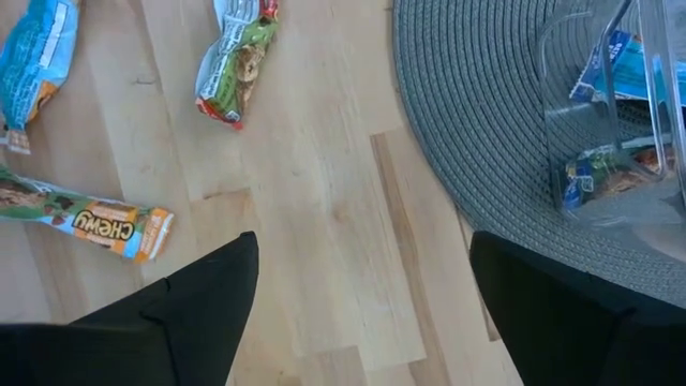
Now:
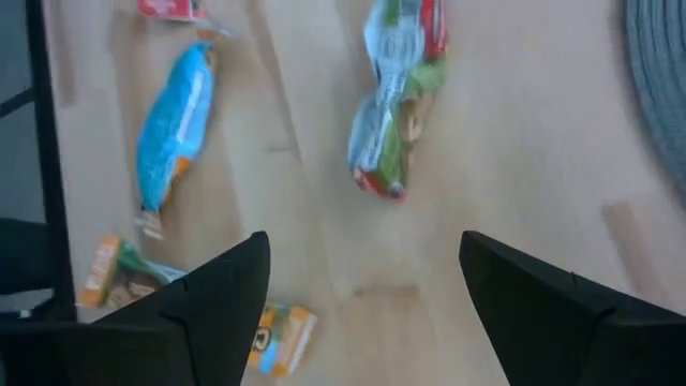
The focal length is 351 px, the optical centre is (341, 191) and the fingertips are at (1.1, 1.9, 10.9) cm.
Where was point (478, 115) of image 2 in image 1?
[297, 66]
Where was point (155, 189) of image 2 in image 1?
[20, 108]
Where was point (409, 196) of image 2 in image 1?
[246, 125]
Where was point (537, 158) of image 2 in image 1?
[334, 101]
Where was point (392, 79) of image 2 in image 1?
[232, 31]
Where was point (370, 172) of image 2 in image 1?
[208, 100]
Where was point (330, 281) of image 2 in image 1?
[185, 188]
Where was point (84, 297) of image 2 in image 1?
out of view
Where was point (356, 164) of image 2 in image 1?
[199, 94]
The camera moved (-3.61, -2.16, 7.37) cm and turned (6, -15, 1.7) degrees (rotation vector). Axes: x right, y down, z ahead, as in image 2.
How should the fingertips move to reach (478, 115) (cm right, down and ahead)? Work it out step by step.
Match in image 1: (297, 66)
Lens distortion: small
Corrected for the turn = (297, 66) rotated by (-6, 15, -1.7) degrees = (386, 106)
Disparity in x = 386 - 478 = -92 px
Pixels from centre = 386 - 341 = 45 px
Depth = (focal length × move right - pixels from centre × move ahead) / disparity = (351 × (-3.61) - 45 × 7.37) / (-92) = (-1267.11 - 331.65) / (-92) = -1598.76 / (-92) = 17.4 cm
Right of the camera = (x - centre x) × depth / focal length = (478 - 341) × 17.4 / 351 = 6.8 cm
Down from the camera = (y - centre y) × depth / focal length = (115 - 191) × 17.4 / 351 = -3.8 cm
Offset = (right, down, depth) - fingertips = (6.8, -3.8, 17.4) - (1.1, 1.9, 10.9) = (5.7, -5.7, 6.5) cm
Would the fingertips close on that exact spot? no
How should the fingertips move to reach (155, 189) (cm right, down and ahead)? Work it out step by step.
Match in image 1: (20, 108)
Lens distortion: small
Corrected for the turn = (20, 108) rotated by (-6, 15, -1.7) degrees = (161, 163)
Disparity in y = 163 - 189 = -26 px
Pixels from centre = 163 - 191 = -28 px
Depth = (focal length × move down - pixels from centre × move ahead) / disparity = (351 × (-2.16) - (-28) × 7.37) / (-26) = (-758.16 - (-206.36)) / (-26) = -551.8 / (-26) = 21.2 cm
Right of the camera = (x - centre x) × depth / focal length = (155 - 341) × 21.2 / 351 = -11.2 cm
Down from the camera = (y - centre y) × depth / focal length = (189 - 191) × 21.2 / 351 = -0.1 cm
Offset = (right, down, depth) - fingertips = (-11.2, -0.1, 21.2) - (1.1, 1.9, 10.9) = (-12.3, -2.0, 10.3) cm
Would the fingertips close on that exact spot? no
